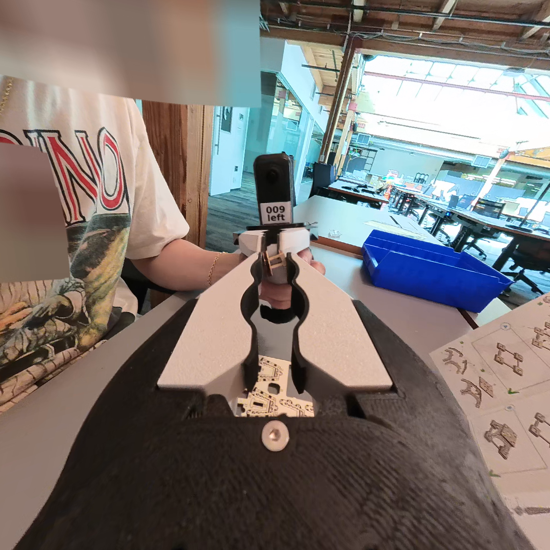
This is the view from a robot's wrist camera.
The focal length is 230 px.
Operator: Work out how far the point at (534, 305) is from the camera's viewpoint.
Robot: 0.28 meters.
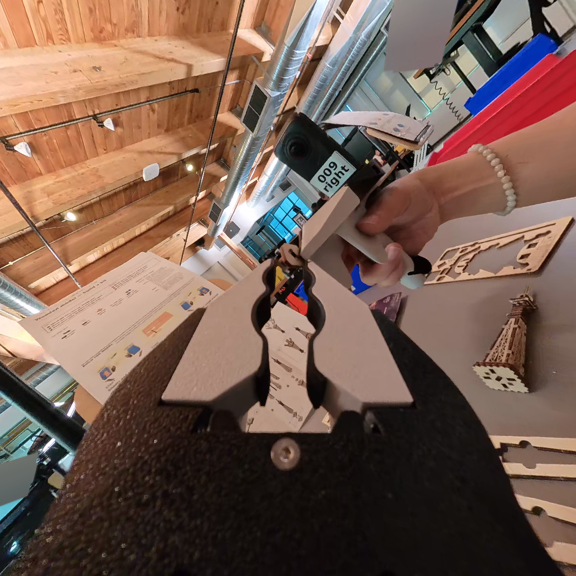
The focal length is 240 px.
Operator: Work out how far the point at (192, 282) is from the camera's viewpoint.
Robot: 0.56 meters.
